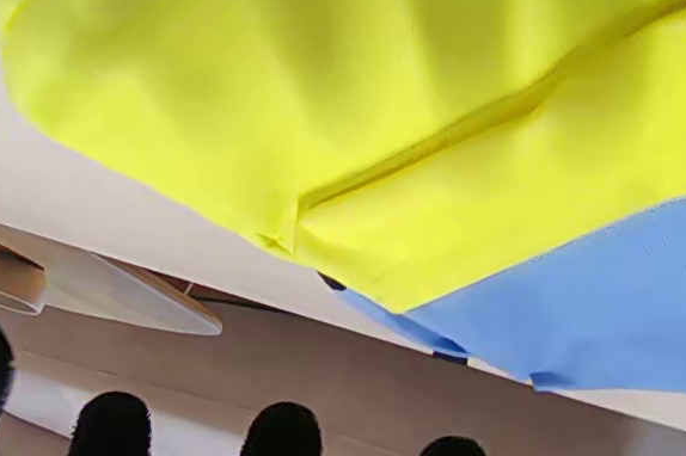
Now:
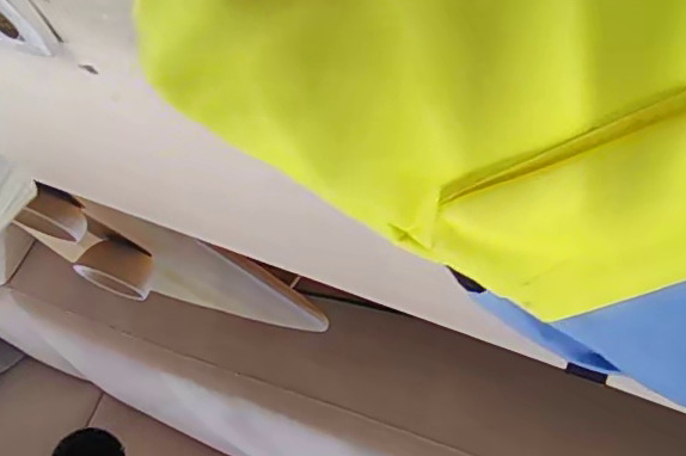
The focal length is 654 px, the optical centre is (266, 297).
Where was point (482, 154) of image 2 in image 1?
[335, 166]
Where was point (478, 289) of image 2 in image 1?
[340, 287]
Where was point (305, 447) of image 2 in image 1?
[205, 447]
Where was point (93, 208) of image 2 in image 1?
out of view
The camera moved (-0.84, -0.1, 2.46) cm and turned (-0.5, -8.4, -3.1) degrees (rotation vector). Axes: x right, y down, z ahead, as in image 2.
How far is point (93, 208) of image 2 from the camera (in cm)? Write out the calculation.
In image 1: out of view, so can't triangulate
Depth by eye ≈ 81.5 cm
